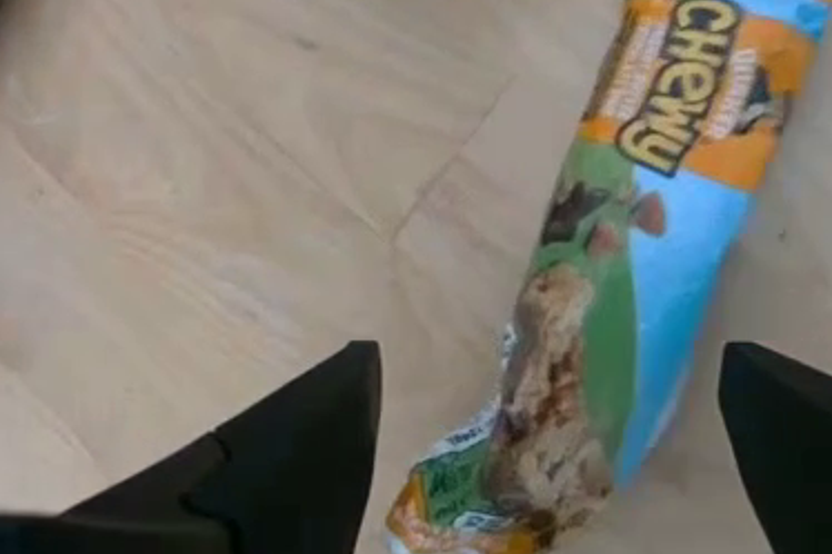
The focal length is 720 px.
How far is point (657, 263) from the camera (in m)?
0.125
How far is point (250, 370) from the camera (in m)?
0.174
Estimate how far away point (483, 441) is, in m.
0.137
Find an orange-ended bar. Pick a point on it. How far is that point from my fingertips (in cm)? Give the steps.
Where the fingertips would meet: at (553, 369), depth ≈ 10.9 cm
Orange-ended bar: at (632, 232), depth ≈ 12.5 cm
Forward = object depth − fingertip depth = 12.5 − 10.9 = 1.6 cm
Right of the fingertips ≈ 1.6 cm
Down from the fingertips ≈ -2.1 cm
Total distance = √(forward² + right² + down²) = √(1.6² + 1.6² + (-2.1)²) = 3.1 cm
